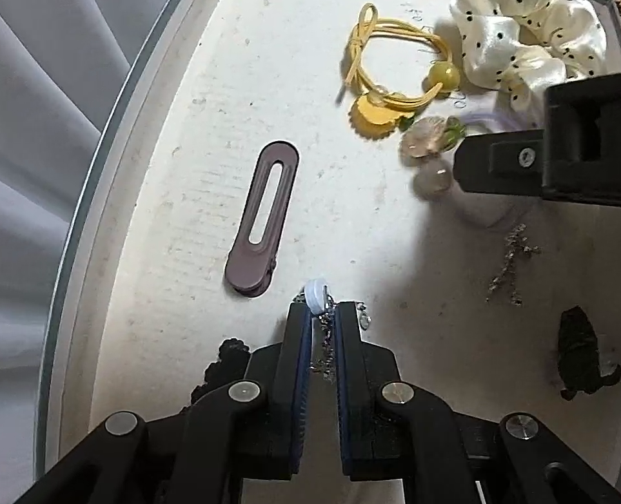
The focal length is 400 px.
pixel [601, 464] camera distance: 11 centimeters
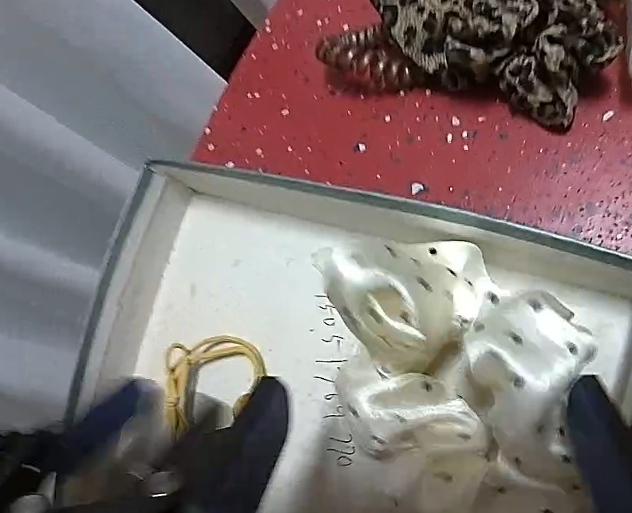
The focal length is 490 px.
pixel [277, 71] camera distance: 24 centimeters
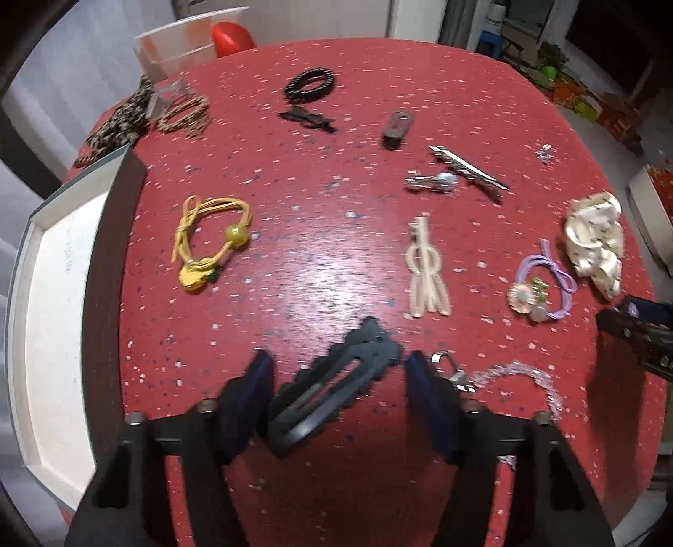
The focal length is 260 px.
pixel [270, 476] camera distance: 10 centimeters
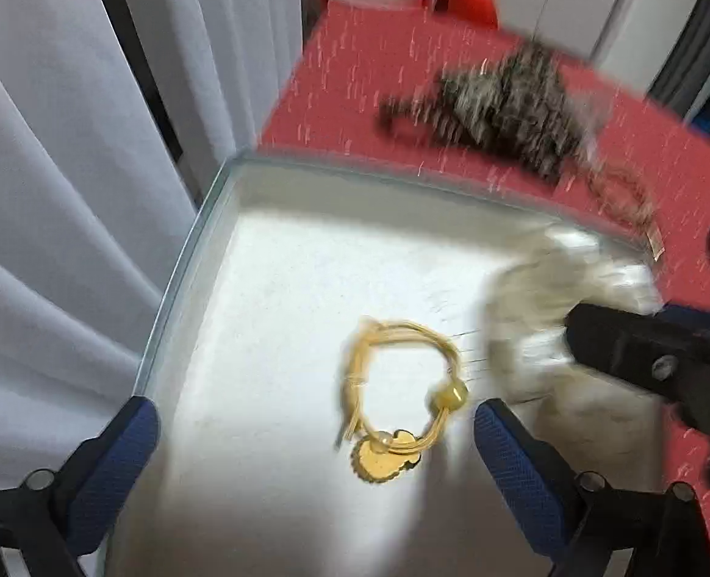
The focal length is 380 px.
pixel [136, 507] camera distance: 10 centimeters
